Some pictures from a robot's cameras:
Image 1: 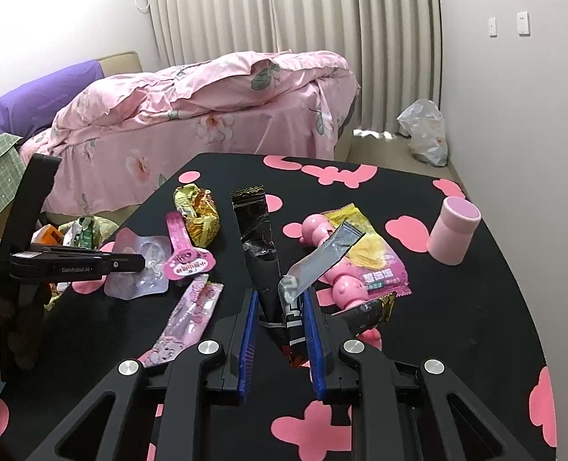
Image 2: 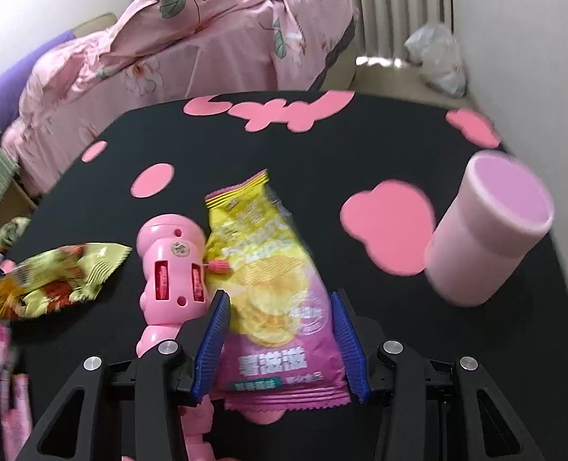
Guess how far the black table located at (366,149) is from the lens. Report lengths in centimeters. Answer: 20.5 cm
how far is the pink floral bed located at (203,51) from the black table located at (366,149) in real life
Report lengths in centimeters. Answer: 29.3 cm
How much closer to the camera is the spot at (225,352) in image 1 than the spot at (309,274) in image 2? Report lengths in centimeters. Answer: 4.7 cm
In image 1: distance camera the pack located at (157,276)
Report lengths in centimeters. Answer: 24.9 cm
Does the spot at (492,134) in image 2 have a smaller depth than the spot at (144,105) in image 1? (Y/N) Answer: Y
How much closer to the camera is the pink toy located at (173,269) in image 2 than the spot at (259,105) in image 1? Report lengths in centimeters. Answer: 41.9 cm
